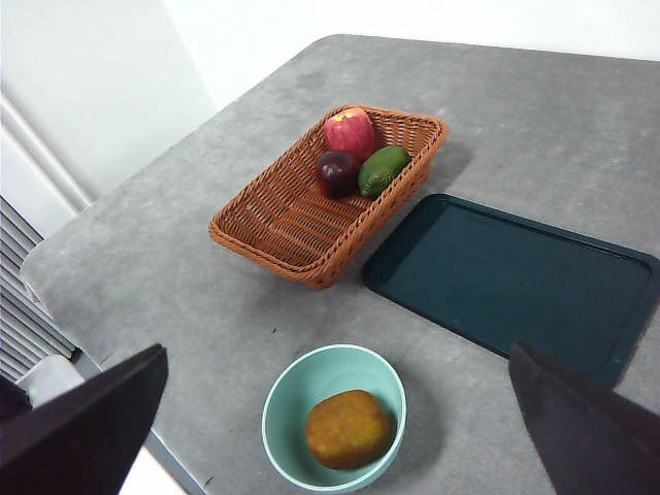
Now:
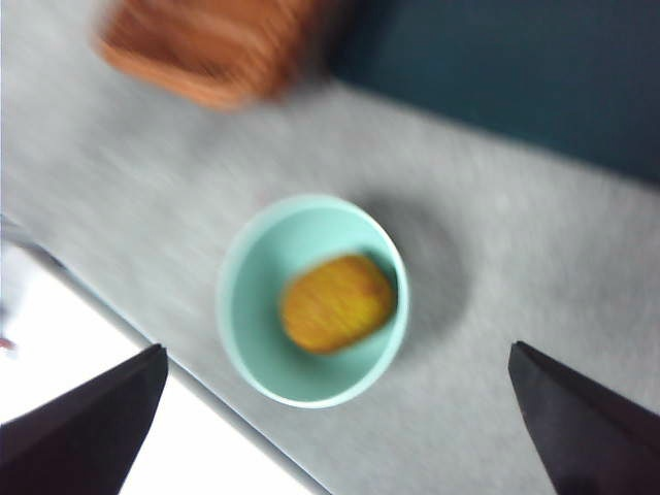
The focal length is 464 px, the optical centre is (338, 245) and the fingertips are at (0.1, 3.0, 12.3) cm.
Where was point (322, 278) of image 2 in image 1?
[343, 400]
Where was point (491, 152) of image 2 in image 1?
[466, 346]
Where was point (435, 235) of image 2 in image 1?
[422, 397]
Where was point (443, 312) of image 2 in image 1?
[423, 454]
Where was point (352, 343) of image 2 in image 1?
[355, 461]
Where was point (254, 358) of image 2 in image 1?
[278, 455]
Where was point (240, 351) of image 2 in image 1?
[271, 445]
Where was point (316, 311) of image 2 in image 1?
[335, 424]
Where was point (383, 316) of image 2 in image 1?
[383, 441]
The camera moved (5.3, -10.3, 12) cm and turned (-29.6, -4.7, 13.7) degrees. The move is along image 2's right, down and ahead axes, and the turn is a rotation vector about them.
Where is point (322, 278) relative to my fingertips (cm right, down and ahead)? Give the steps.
Same point in image 1: (343, 400)
Lens distortion: small
With the camera's turn undone = (343, 400) rotated by (29.6, 4.7, -13.7) degrees = (388, 146)
Disparity in y = 146 - 278 = -132 px
Pixels from centre = 146 - 245 = -99 px
Depth = (focal length * move down - pixels from centre * move ahead) / disparity = (464 * (-10.3) - (-99) * 12) / (-132) = (-4779.2 - (-1188)) / (-132) = -3591.2 / (-132) = 27.2 cm
Right of the camera = (x - centre x) * depth / focal length = (322 - 338) * 27.2 / 464 = -0.9 cm
Down from the camera = (y - centre y) * depth / focal length = (278 - 245) * 27.2 / 464 = 1.9 cm
From the fingertips = (right, down, depth) - fingertips = (-0.9, 1.9, 27.2) - (0.1, 3.0, 12.3) = (-1.0, -1.1, 14.9) cm
Between the fingers? no
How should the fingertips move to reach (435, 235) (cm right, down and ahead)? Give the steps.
Same point in image 1: (422, 397)
Lens distortion: small
With the camera's turn undone = (422, 397) rotated by (29.6, 4.7, -13.7) degrees = (465, 125)
Disparity in y = 125 - 235 = -110 px
Pixels from centre = 125 - 245 = -120 px
Depth = (focal length * move down - pixels from centre * move ahead) / disparity = (464 * (-10.3) - (-120) * 12) / (-110) = (-4779.2 - (-1440)) / (-110) = -3339.2 / (-110) = 30.4 cm
Right of the camera = (x - centre x) * depth / focal length = (435 - 338) * 30.4 / 464 = 6.4 cm
Down from the camera = (y - centre y) * depth / focal length = (235 - 245) * 30.4 / 464 = -0.7 cm
From the fingertips = (right, down, depth) - fingertips = (6.4, -0.7, 30.4) - (0.1, 3.0, 12.3) = (6.3, -3.7, 18.1) cm
Between the fingers? no
